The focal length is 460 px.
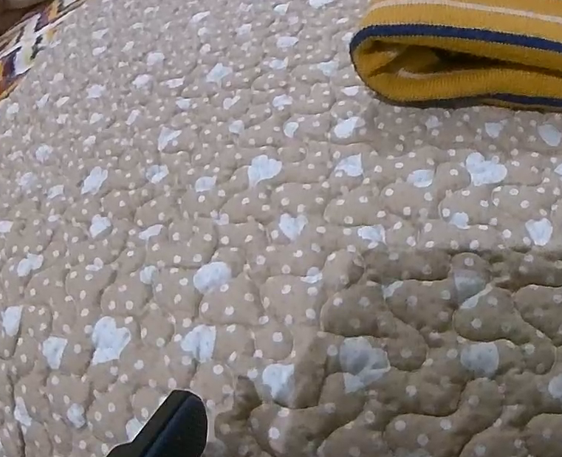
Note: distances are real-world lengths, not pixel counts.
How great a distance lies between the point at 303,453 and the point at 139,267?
0.323ft

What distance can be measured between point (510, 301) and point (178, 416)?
11.4 cm

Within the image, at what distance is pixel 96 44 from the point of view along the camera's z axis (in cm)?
34.1

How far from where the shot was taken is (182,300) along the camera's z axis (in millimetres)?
169

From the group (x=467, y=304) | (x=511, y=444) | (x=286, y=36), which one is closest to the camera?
(x=511, y=444)

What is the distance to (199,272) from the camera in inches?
6.88

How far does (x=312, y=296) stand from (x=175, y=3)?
314mm

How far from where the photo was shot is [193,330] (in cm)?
16.0

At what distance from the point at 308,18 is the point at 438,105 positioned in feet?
0.433

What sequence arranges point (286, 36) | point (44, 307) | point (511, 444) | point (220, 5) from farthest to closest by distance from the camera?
1. point (220, 5)
2. point (286, 36)
3. point (44, 307)
4. point (511, 444)

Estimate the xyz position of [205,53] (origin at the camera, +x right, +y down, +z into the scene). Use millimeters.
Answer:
(-55, -116, 289)

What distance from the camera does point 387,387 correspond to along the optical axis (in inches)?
5.36

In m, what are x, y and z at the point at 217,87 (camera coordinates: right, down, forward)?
(-0.040, -0.082, 0.257)

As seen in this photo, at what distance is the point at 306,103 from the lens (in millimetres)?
229

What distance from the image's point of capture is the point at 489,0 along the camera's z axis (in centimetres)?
18.3

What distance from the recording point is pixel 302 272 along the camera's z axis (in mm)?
167

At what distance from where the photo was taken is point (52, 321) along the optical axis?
17.4 cm

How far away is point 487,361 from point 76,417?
0.154m

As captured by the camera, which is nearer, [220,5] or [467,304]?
[467,304]

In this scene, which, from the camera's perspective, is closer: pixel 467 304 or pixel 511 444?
pixel 511 444

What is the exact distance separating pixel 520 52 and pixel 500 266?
100 millimetres

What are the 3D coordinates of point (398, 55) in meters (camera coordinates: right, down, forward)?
(0.052, -0.083, 0.199)

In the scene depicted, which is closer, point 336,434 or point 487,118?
point 336,434
